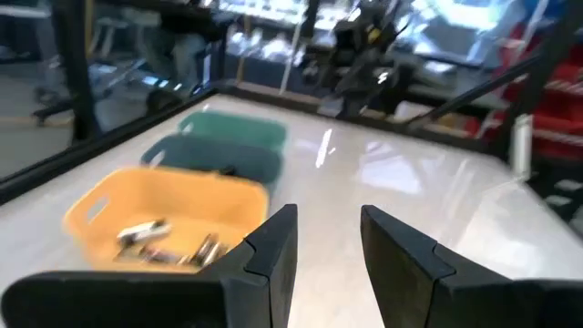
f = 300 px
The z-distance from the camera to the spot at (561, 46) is 58.3 cm.
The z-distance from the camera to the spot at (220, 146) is 40.2 cm.
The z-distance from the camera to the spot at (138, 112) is 288.9 cm.
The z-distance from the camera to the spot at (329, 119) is 74.8 cm.
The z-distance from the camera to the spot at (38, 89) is 280.7 cm.
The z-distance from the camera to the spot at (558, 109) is 218.8 cm.
